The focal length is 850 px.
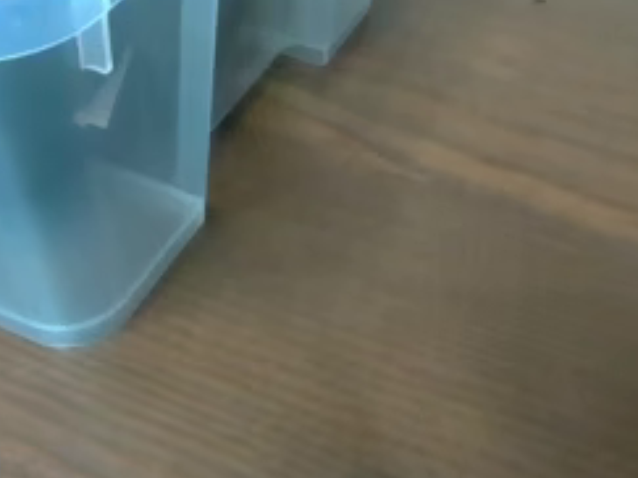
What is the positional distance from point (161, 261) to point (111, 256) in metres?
0.029

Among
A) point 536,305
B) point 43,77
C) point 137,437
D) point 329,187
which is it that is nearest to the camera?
point 43,77

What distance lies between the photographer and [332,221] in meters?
0.317

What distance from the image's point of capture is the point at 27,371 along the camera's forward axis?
10.89 inches

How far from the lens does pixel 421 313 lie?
0.950 ft

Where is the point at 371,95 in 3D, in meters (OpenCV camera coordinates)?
(0.023, -0.062, 0.366)

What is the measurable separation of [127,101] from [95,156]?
0.018m

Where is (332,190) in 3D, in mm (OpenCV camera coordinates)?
(6, -19, 328)

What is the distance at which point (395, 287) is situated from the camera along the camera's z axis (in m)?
0.298

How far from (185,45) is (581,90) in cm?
19.5

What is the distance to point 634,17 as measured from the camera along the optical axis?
41.1 centimetres

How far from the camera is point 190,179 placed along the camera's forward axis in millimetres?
302

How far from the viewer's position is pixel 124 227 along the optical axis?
27.0 cm

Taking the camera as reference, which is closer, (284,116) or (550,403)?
(550,403)

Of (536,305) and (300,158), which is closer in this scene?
(536,305)

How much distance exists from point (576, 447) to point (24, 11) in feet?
0.631

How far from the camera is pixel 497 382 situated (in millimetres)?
271

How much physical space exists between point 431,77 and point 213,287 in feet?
0.479

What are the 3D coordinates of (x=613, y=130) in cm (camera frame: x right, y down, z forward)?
(12.7, -4.7, 35.3)

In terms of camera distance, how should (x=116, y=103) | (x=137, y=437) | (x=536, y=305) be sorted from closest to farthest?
1. (x=116, y=103)
2. (x=137, y=437)
3. (x=536, y=305)

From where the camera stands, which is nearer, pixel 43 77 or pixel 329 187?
pixel 43 77

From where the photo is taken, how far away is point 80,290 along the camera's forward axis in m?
0.264

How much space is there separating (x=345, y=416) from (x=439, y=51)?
0.638 feet
